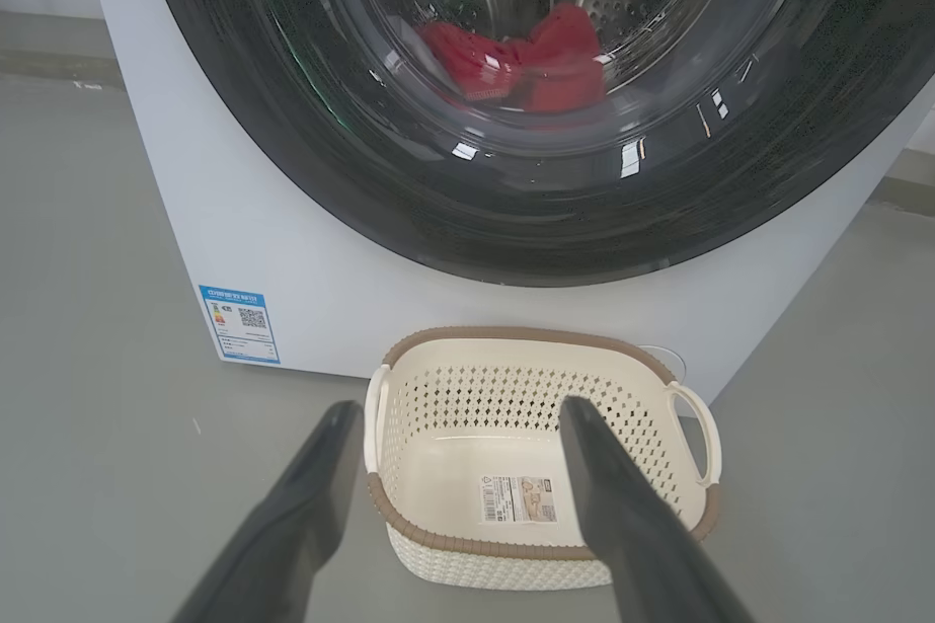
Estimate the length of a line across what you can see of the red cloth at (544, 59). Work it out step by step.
Real size ≈ 12.5 cm
Opposite edges: (449, 74), (599, 51)
Apparent size = √((599 - 449)² + (74 - 51)²) = 152 px
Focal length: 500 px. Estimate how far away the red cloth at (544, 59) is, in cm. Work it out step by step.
Depth = focal length × real size / apparent size = 500 × 12.5 / 152 = 41.1 cm
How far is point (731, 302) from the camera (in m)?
0.478
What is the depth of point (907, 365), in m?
0.780
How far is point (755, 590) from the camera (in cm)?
50.0
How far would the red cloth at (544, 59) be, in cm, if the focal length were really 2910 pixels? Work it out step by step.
Depth = focal length × real size / apparent size = 2910 × 12.5 / 152 = 239.3 cm
